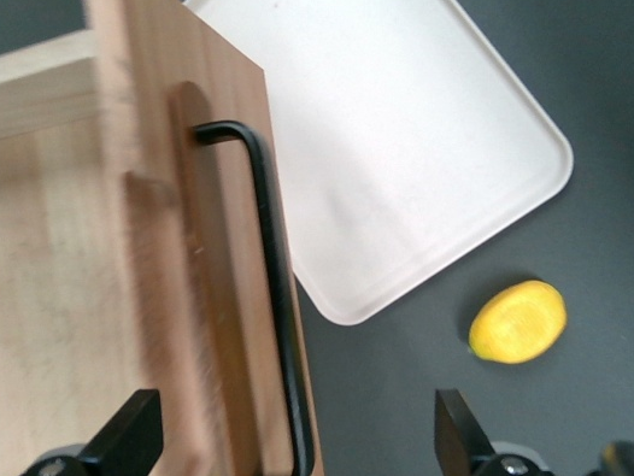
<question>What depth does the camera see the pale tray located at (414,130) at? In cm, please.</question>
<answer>43 cm</answer>
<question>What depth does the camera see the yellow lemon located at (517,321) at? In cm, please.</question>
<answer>38 cm</answer>
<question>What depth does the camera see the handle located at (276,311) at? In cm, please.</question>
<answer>19 cm</answer>
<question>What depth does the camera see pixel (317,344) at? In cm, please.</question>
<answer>48 cm</answer>
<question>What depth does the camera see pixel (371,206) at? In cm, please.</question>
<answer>45 cm</answer>
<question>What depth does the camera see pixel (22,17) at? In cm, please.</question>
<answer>58 cm</answer>
